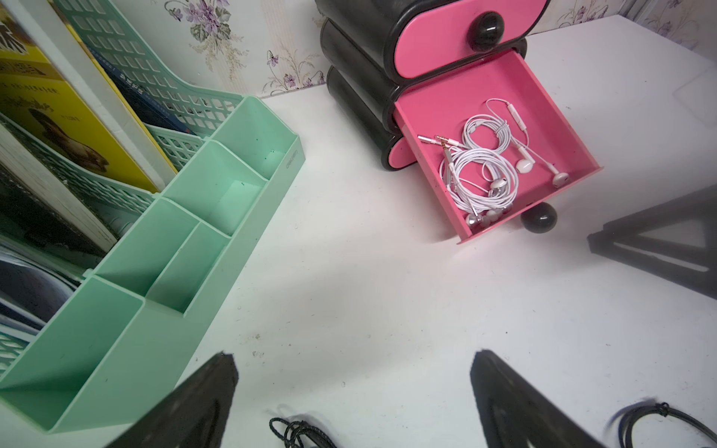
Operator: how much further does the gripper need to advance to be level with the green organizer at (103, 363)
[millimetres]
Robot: It's 49 mm.
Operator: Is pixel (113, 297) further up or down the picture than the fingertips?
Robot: In the picture, pixel (113, 297) appears further up.
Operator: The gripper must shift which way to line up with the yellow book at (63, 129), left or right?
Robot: Left.
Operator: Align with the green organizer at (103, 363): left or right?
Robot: Left!
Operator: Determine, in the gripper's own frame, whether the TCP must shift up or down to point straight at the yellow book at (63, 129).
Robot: The gripper should go up.
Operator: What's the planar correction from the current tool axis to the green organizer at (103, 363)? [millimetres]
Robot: Go 171 mm left and 70 mm down.
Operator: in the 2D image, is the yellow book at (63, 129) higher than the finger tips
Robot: Yes.
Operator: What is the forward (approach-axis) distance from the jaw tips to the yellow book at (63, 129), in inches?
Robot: Around 9.0 in to go.
